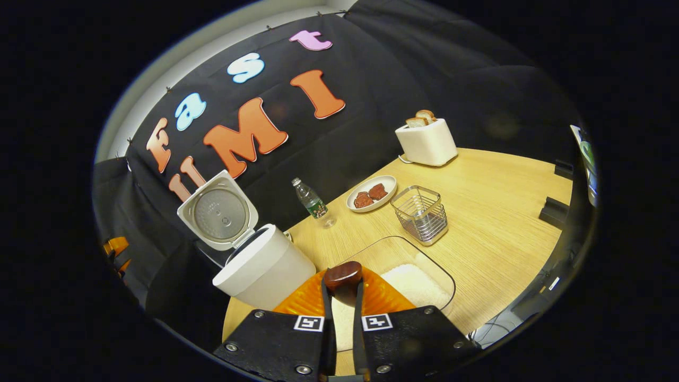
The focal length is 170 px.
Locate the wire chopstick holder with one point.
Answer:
(422, 212)

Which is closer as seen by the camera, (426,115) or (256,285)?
(256,285)

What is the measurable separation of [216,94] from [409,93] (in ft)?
3.280

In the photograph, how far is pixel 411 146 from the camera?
55.9 cm

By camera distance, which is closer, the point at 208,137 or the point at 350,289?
the point at 350,289

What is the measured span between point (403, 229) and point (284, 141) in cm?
62.0

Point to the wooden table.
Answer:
(493, 212)

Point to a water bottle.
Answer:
(310,200)

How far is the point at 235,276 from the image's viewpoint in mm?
234

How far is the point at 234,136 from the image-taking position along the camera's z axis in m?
0.618

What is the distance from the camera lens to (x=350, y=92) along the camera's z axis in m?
0.673

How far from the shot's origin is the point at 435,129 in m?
0.432

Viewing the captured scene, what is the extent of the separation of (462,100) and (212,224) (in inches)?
46.63

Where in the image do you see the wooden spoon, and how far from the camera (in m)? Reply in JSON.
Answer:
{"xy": [344, 276], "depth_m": 0.101}

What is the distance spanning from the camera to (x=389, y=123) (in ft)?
2.494

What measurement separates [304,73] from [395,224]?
0.821m

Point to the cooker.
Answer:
(266, 268)

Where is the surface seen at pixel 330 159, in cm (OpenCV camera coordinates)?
(-4.6, -18.5, 76.3)

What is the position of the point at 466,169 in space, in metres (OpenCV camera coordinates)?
(0.386, -0.089, 0.414)

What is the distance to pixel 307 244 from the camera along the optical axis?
572 mm

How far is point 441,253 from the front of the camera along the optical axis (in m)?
0.259

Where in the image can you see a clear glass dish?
(443,273)

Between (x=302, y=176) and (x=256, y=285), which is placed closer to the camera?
(x=256, y=285)
